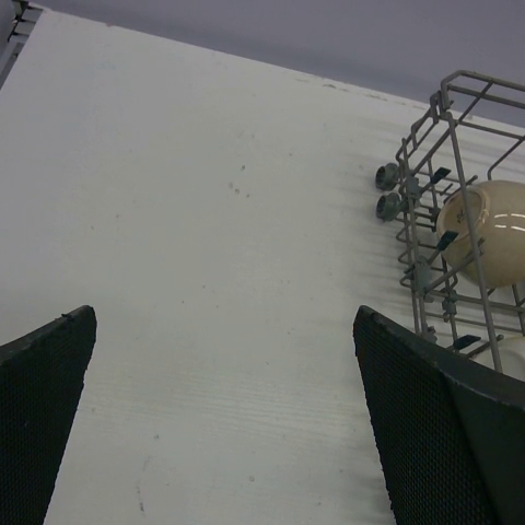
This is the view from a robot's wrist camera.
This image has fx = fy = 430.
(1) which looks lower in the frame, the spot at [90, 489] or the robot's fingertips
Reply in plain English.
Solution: The spot at [90, 489] is lower in the frame.
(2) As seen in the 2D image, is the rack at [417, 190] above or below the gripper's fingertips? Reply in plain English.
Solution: The rack at [417, 190] appears above the gripper's fingertips in the 2D image.
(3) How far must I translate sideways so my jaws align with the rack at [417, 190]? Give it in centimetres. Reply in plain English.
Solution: Just about 20.1 cm right.
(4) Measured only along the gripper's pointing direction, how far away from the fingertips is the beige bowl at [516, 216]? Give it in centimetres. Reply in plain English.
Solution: Around 22.0 cm to go.
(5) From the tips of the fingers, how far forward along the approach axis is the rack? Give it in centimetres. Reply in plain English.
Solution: That'd be 29.0 cm.
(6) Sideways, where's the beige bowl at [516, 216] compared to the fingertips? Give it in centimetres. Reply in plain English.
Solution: About 26.9 cm right.
